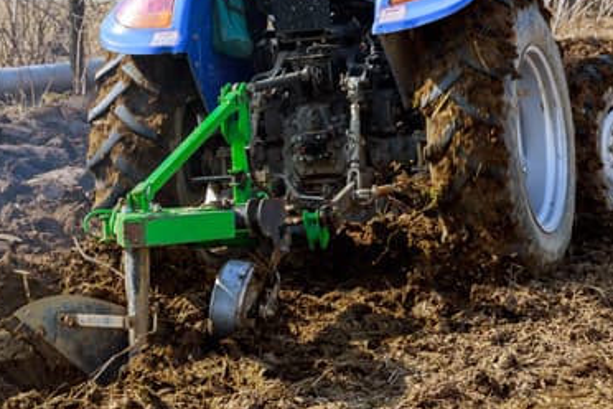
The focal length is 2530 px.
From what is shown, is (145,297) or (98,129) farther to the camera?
(98,129)

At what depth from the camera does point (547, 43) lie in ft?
35.3

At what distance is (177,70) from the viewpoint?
1072 centimetres

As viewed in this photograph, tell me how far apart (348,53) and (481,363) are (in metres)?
2.26

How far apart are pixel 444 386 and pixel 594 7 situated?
18343 mm

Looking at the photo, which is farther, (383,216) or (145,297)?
(383,216)

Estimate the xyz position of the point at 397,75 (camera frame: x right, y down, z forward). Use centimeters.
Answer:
(36, -51, 1001)

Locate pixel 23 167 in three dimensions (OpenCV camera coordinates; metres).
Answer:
(-1.78, -0.23, 15.90)

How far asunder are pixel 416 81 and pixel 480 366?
5.76ft

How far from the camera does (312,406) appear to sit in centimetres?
803

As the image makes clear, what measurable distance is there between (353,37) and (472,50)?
105cm

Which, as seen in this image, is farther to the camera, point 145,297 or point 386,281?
point 386,281

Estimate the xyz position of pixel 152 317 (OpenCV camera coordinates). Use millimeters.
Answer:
(-569, 417, 9348)

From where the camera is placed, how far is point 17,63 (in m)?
21.6

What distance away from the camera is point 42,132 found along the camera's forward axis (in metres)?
17.4

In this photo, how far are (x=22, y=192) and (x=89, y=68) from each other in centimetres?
566

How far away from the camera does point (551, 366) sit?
871 cm

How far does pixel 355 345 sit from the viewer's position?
9.30 metres

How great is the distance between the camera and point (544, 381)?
8447mm

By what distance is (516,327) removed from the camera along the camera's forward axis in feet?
31.1

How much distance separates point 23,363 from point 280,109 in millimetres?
2252
